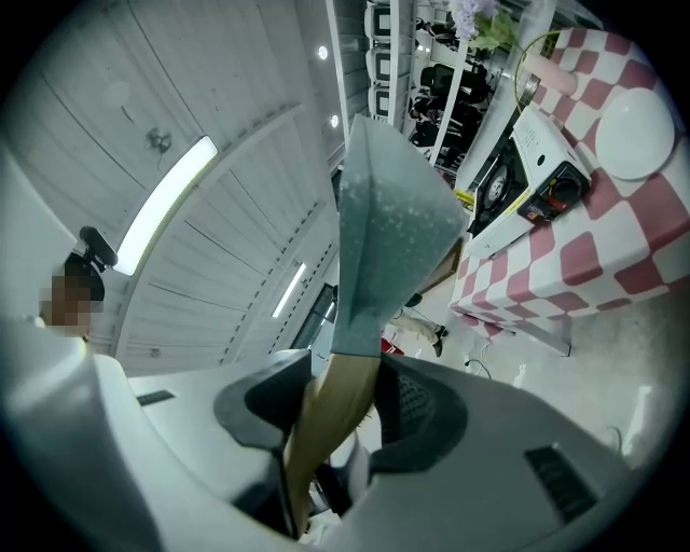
(1) Check whether the distance from the camera to the handle at (x=330, y=421) exceeds 0.1 metres. Reply YES or NO.
Solution: NO.
(2) Camera-to-spot at pixel (x=238, y=199) range?
Solution: 1.65 metres.
(3) What is the distance between the handle at (x=330, y=421) and the spot at pixel (x=275, y=155), measured point to point?
Solution: 2.54 metres.
(4) Taking depth into account, what's the distance between the spot at pixel (x=226, y=356) and the spot at pixel (x=196, y=319)?
Solution: 1.17 metres.
